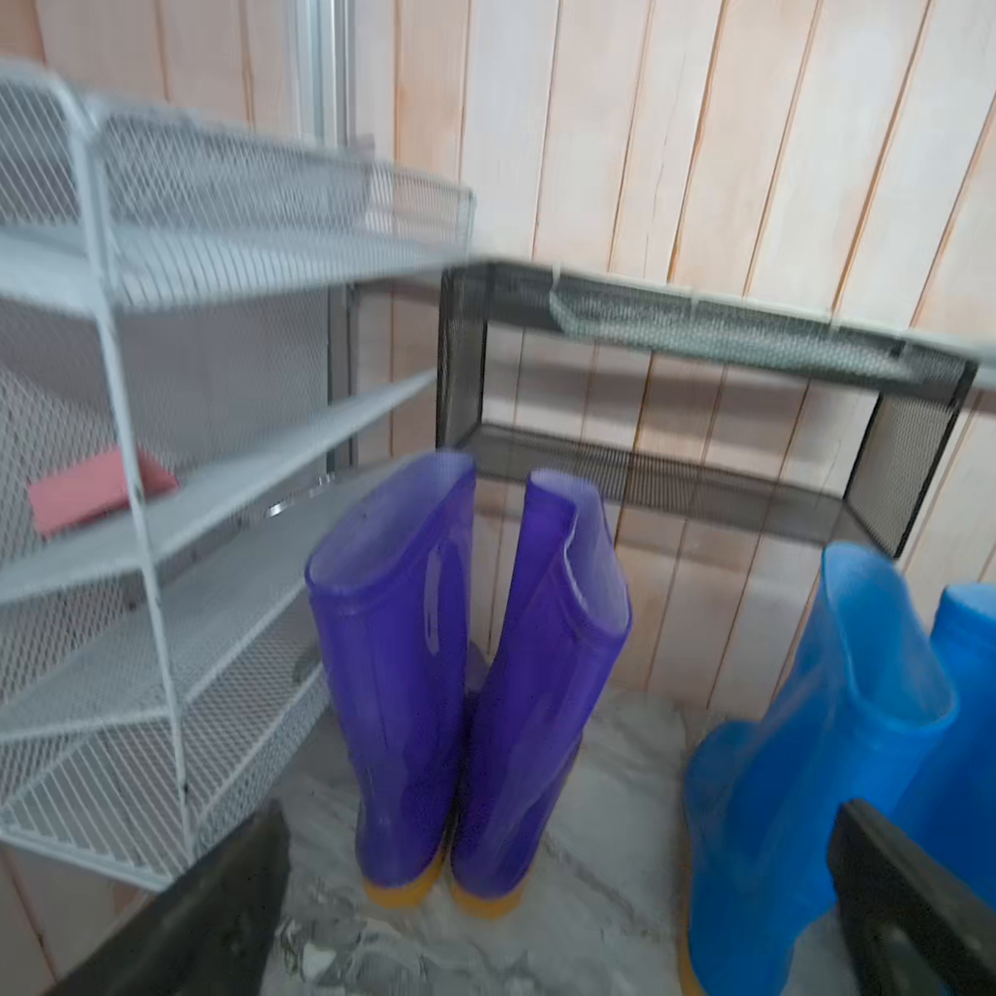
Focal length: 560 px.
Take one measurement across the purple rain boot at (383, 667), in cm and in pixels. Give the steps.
Physical size ≈ 27.6 cm
Edge pixels: (374, 902), (392, 475)
Size in the image = √((392 - 374)² + (902 - 475)²) = 427 px
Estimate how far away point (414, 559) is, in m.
0.287
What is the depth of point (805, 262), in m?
0.451
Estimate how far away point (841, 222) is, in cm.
43.7
